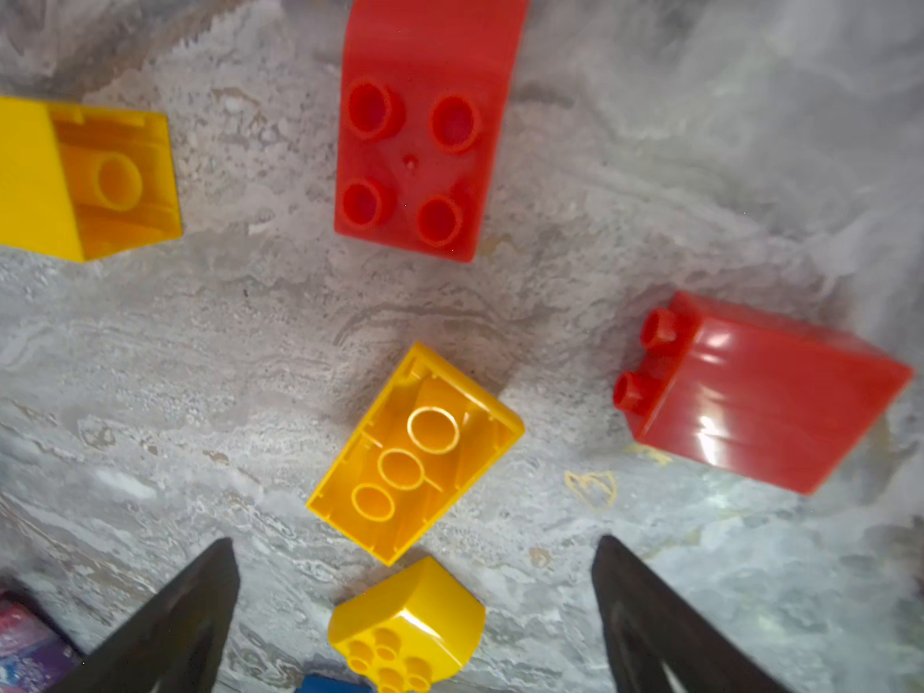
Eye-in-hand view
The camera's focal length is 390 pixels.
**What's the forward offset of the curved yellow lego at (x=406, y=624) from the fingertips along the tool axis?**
around 2 cm

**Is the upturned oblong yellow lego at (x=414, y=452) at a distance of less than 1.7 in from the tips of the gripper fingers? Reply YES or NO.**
YES

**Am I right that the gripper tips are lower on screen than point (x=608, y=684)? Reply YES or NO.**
NO

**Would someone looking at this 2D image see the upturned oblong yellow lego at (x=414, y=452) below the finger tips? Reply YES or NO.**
NO

